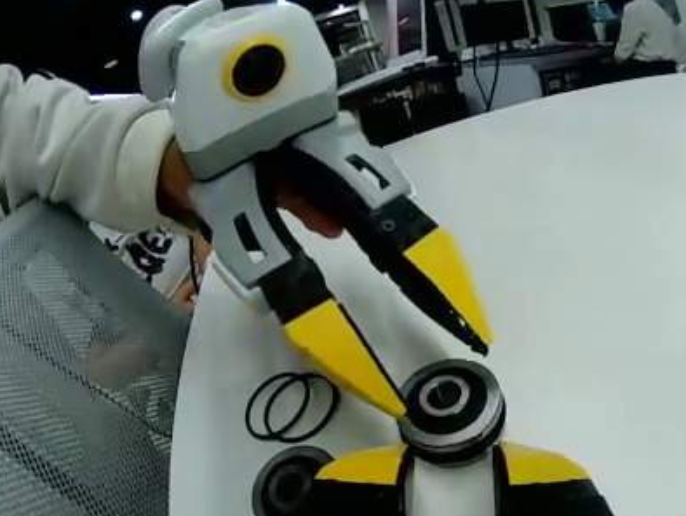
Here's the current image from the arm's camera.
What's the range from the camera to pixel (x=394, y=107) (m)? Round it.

About 2.78 metres

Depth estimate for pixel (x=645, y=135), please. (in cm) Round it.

About 30 centimetres

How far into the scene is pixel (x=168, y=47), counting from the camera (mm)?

About 130 millimetres

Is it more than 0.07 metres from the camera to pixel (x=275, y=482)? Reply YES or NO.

YES

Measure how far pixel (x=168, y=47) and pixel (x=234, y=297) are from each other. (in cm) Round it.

About 22 centimetres

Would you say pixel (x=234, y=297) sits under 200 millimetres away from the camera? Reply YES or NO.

NO

